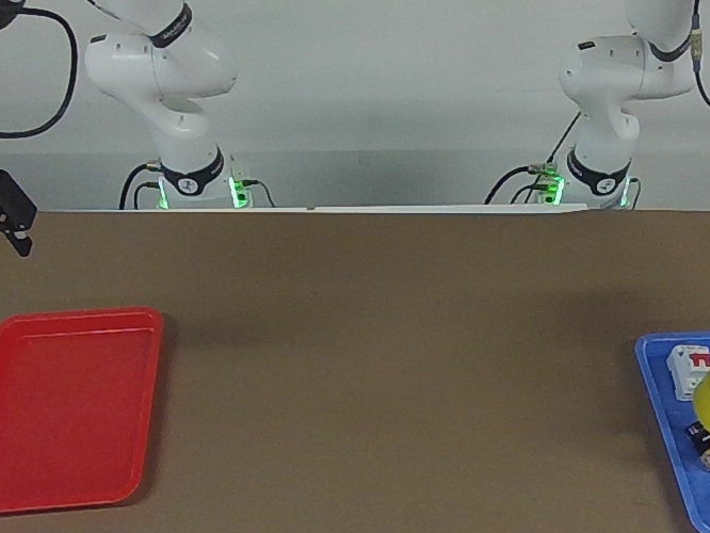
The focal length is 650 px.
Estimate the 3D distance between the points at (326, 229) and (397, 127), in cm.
74.4
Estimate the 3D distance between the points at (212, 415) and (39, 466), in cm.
24.4
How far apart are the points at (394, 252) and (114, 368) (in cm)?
51.1
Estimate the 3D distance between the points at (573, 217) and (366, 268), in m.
0.412
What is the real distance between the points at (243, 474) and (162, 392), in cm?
19.5
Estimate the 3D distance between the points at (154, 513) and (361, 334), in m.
0.412
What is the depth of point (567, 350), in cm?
107.1
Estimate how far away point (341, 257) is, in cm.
117.8
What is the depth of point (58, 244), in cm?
118.2
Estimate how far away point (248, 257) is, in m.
1.174
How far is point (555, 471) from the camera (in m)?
0.943
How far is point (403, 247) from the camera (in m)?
1.202
